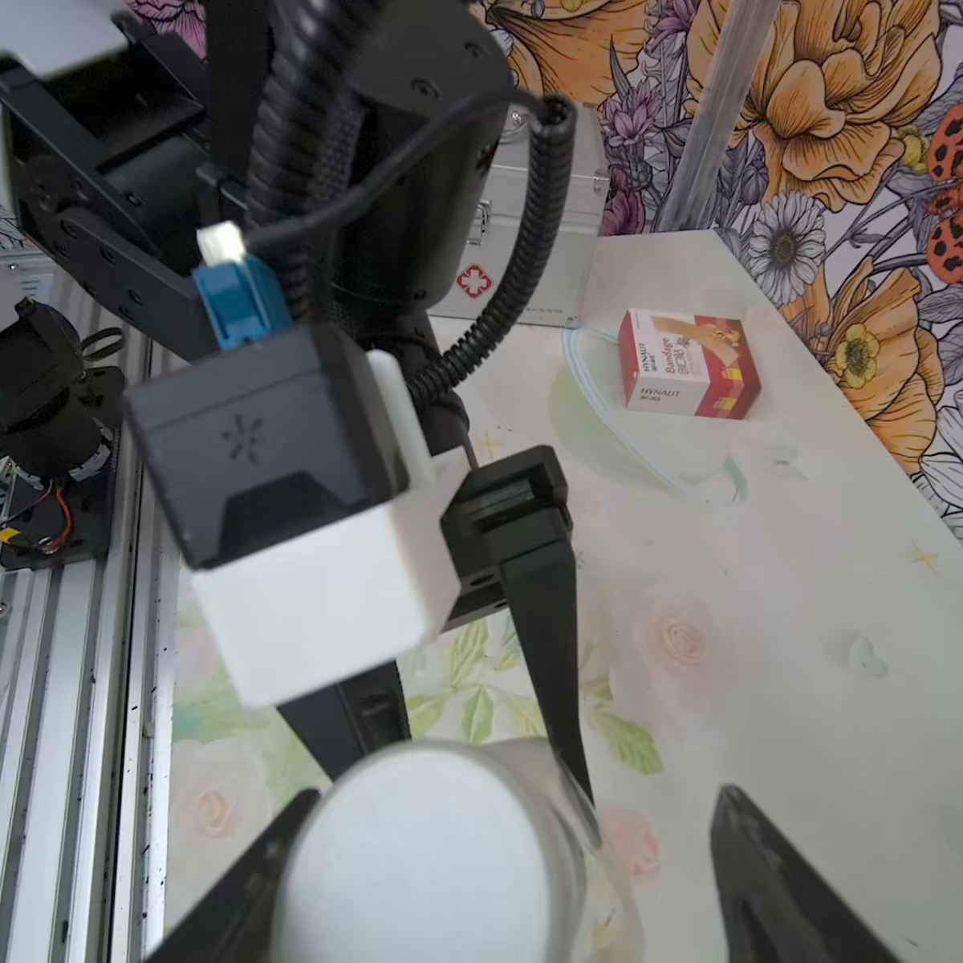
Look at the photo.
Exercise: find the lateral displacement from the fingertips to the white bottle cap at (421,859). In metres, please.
left: 0.013 metres
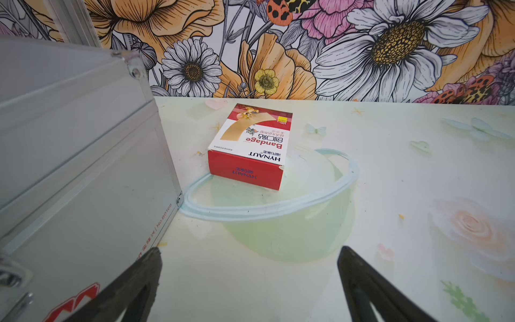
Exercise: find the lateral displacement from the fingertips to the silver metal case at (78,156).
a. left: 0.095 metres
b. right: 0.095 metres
a
